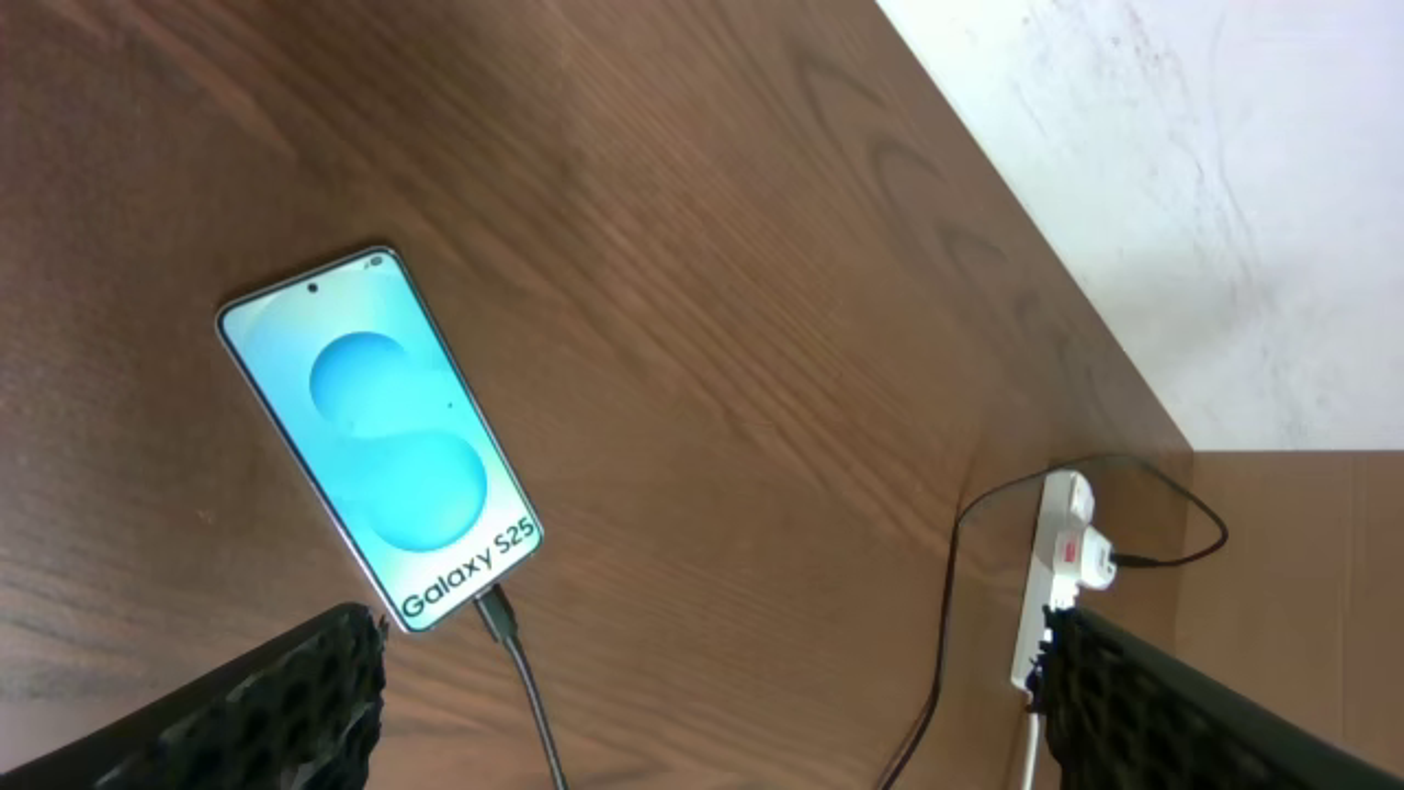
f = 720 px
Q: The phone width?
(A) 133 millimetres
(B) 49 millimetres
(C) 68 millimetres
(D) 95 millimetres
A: (C)
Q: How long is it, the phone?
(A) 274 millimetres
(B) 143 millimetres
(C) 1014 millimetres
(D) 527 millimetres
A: (B)
